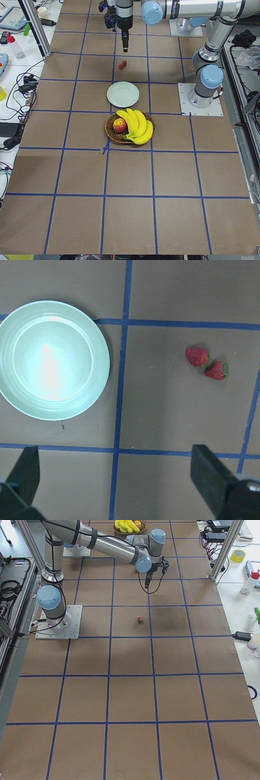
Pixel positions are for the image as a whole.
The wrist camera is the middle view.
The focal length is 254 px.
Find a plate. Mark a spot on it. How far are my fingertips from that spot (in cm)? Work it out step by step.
Where the fingertips would meet: pixel (114, 450), depth ≈ 15.9 cm
Plate: pixel (50, 359), depth ≈ 43.2 cm
Forward = object depth - fingertip depth = 43.2 - 15.9 = 27.3 cm
Right of the fingertips ≈ -9.0 cm
Down from the fingertips ≈ -8.9 cm
Distance = sqrt(forward^2 + right^2 + down^2) = sqrt(27.3^2 + (-9.0)^2 + (-8.9)^2) = 30.1 cm
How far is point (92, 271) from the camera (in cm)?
40.1
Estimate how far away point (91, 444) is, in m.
0.48
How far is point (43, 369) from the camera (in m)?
0.44
